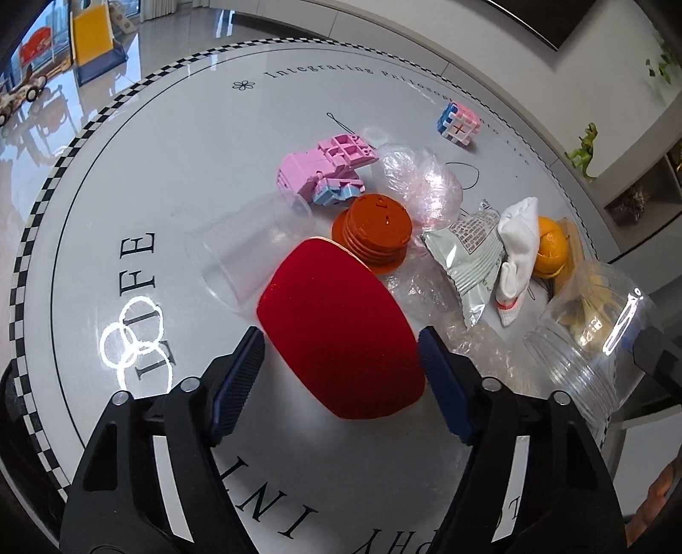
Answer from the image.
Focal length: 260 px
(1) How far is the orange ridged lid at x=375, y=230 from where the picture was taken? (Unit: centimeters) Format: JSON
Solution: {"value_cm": 12.6}
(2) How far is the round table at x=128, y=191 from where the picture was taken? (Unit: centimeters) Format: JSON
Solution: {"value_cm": 12.6}
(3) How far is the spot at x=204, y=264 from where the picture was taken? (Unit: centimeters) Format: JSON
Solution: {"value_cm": 12.7}
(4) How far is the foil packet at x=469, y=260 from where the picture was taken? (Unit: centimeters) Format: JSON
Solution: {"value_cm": 12.2}
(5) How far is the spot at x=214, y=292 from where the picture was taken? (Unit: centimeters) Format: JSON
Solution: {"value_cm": 12.3}
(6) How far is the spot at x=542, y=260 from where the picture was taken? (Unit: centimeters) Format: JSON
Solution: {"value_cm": 18.2}
